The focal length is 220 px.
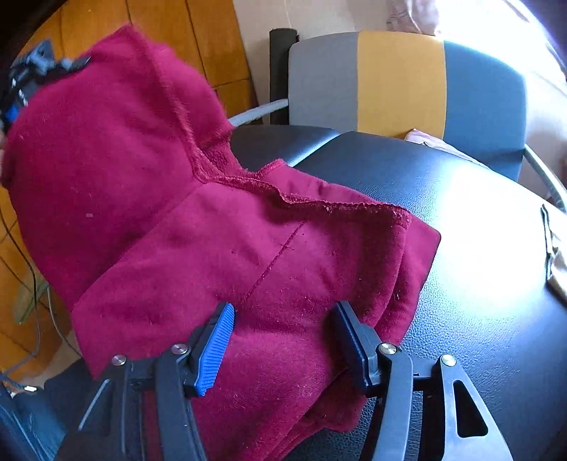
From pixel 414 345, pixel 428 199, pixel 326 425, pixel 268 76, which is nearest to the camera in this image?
pixel 326 425

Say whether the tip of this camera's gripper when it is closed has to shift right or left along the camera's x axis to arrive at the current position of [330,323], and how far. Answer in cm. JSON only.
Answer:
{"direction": "right", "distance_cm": 2.4}

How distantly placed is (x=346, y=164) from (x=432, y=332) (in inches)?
9.76

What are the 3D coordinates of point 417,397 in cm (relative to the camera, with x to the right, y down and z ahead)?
(8.0, 9.0, 8.7)

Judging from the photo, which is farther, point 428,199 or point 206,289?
point 428,199

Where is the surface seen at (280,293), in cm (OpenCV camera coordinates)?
(-0.2, 2.7, 12.1)

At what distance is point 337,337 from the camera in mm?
101

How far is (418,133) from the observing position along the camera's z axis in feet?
2.086

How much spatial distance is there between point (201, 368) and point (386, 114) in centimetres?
96.7

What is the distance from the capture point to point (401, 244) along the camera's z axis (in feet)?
0.389

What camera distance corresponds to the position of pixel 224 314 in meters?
0.105

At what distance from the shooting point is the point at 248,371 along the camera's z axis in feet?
0.310

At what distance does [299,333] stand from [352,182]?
20.6 centimetres

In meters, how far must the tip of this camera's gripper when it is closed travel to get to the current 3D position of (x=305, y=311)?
0.018

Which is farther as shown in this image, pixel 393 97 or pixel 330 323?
pixel 393 97

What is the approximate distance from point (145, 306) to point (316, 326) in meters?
0.104

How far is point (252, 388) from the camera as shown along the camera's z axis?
0.292 ft

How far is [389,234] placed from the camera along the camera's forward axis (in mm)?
122

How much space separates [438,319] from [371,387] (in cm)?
9.4

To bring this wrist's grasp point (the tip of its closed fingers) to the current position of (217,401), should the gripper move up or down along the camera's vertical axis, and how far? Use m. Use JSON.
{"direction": "down", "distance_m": 0.041}

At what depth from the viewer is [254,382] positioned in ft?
0.297

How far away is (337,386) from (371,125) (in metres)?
0.956

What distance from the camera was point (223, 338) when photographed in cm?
9.7

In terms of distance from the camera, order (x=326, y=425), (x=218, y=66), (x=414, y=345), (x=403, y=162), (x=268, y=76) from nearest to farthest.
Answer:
(x=326, y=425), (x=414, y=345), (x=403, y=162), (x=218, y=66), (x=268, y=76)

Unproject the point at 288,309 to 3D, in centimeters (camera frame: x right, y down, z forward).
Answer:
(0.3, 3.4, 11.6)

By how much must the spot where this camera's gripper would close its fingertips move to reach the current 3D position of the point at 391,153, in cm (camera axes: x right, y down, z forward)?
(17.3, -18.5, 16.7)

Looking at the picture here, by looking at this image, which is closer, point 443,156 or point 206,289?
point 206,289
